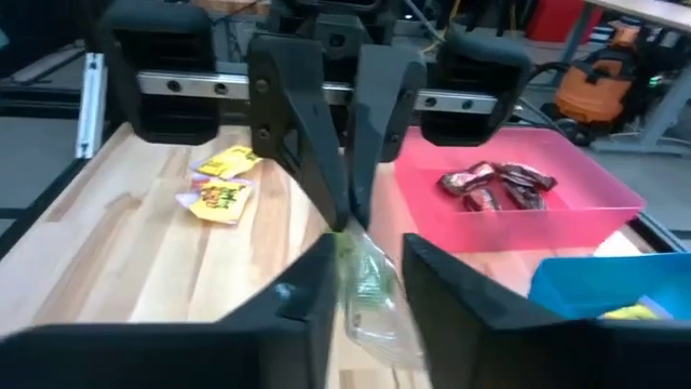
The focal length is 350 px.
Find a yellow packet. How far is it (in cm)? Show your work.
Position in the image: (217, 203)
Edges: (178, 199), (245, 202)
Apparent size = √((245 - 178)² + (202 - 199)²) = 67 px
True size ≈ 8.0 cm
Depth = focal length · true size / apparent size = 350 · 8.0 / 67 = 41.8 cm
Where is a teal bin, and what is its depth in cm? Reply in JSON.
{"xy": [581, 286], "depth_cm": 33.8}
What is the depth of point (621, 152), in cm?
253.3
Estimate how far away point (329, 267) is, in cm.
8.1
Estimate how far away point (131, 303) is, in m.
0.313
